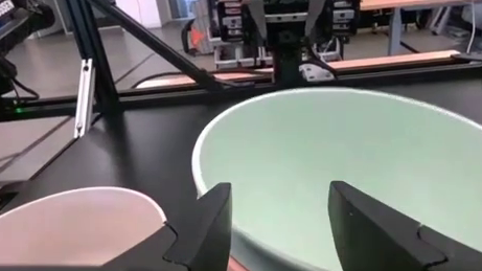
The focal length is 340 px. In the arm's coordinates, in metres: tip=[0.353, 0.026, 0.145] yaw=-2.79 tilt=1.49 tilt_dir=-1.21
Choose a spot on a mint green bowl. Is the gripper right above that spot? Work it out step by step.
Mint green bowl: at (298, 139)
Spot straight below the gripper: below the picture
Gap right in the picture ≈ 0.018 m
Gap up in the picture ≈ 0.100 m
Picture right, in the arm's axes = (cos(yaw), sin(yaw)) = (cos(-2.79), sin(-2.79)) = (-0.939, -0.344)
Picture up, in the arm's axes = (-sin(yaw), cos(yaw)) = (0.344, -0.939)
Move = gap right × picture right + gap up × picture up = 0.018 × (-0.939, -0.344) + 0.100 × (0.344, -0.939) = (0.017, -0.100) m
Goal = tip + move = (0.353, 0.026) + (0.017, -0.100) = (0.370, -0.074) m
Distance to move = √(0.017² + (-0.100)²) = 0.101 m
Lined up (within 0.02 m)? 0.101 ≥ 0.02, so no
